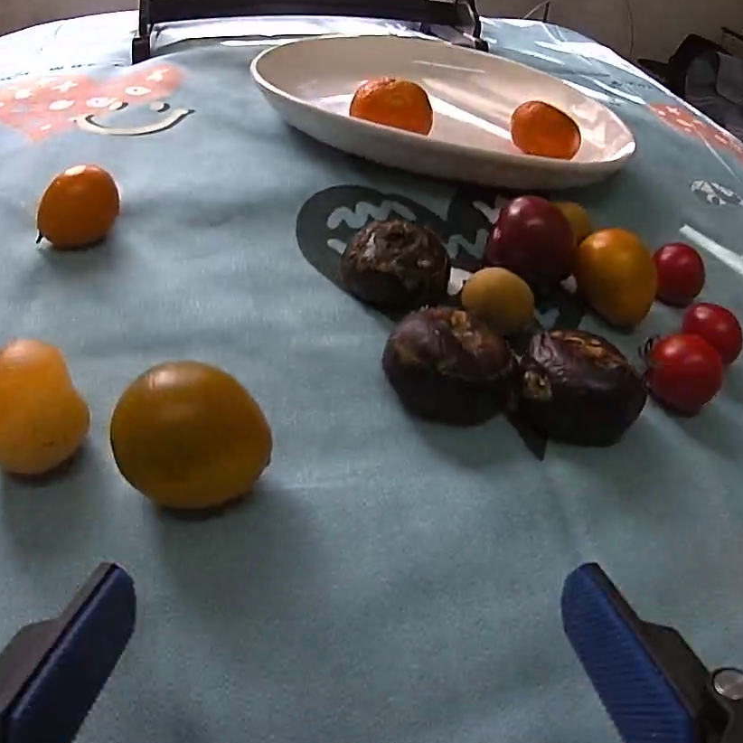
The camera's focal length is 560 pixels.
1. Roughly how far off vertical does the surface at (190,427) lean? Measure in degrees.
49
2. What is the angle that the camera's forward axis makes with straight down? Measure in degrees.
44
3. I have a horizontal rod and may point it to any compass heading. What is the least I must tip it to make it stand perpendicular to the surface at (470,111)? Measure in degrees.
89
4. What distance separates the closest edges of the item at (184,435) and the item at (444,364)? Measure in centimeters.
4.5
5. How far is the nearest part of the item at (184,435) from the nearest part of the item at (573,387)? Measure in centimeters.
7.9
